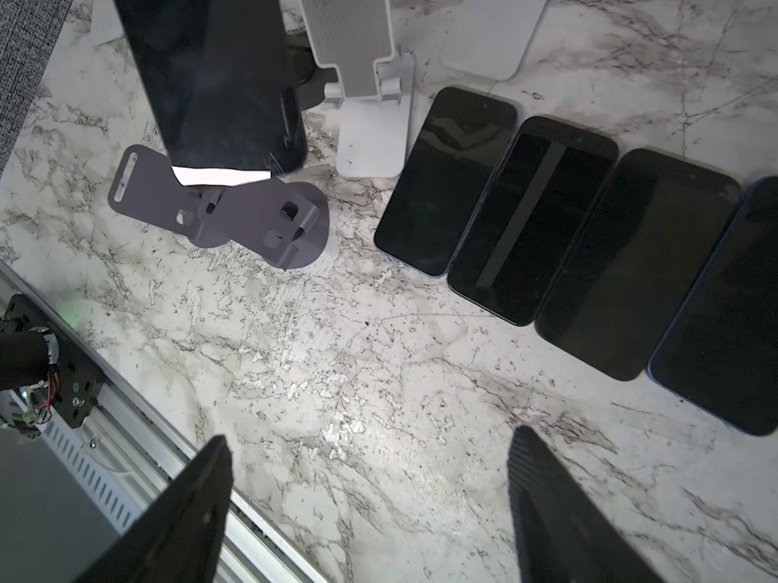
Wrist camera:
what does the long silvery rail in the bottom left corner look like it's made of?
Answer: metal, probably aluminum
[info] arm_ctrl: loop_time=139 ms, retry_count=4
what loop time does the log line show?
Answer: 139 ms
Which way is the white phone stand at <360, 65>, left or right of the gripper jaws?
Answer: right
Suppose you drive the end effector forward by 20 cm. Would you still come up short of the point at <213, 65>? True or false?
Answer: False.
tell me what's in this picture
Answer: a top-down view of a marble-patterned surface with several dark phones laid out in a row, some stands near the top, and two dark gripper fingers at the bottom.
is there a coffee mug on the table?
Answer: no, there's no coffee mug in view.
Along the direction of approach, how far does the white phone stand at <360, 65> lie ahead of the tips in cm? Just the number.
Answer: 24
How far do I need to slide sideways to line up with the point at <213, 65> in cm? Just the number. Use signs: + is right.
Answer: -6
